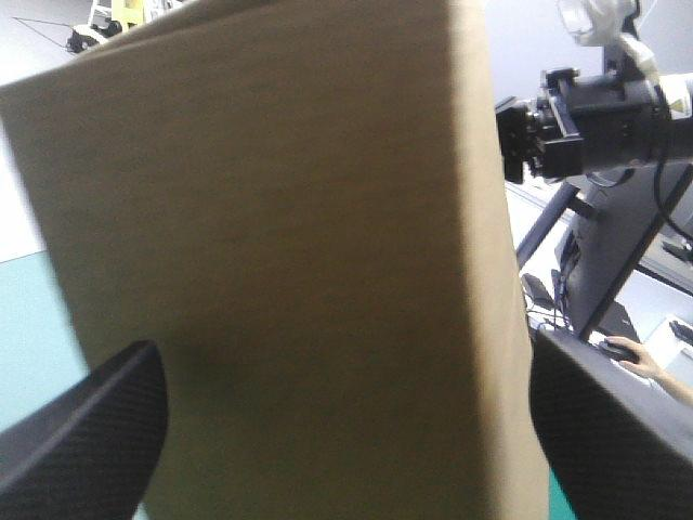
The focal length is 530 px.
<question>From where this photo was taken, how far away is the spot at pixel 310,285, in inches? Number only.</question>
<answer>4.3</answer>
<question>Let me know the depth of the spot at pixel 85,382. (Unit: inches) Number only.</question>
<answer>3.8</answer>
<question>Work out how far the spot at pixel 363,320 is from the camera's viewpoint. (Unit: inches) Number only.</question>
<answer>4.3</answer>
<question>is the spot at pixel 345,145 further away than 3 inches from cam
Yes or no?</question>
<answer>yes</answer>
